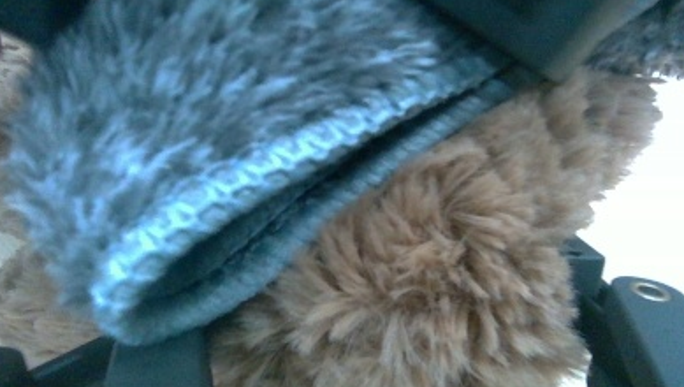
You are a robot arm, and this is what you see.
The camera is separated from the bear at (433, 275) by 2.6 inches.
The real-world distance between the bear at (433, 275) and the surface at (517, 380) is approximately 0.9 inches.
The surface at (271, 138) lies at roughly 2.7 inches from the camera.
The surface at (494, 264) appears at a camera distance of 2.6 inches.
From where the picture was taken, the surface at (500, 278) is about 2.6 inches away.
The picture puts the surface at (517, 380) at a depth of 2.6 inches.
The surface at (551, 343) and the surface at (494, 264) are 0.7 inches apart.
The surface at (551, 343) has a depth from the camera of 2.6 inches.
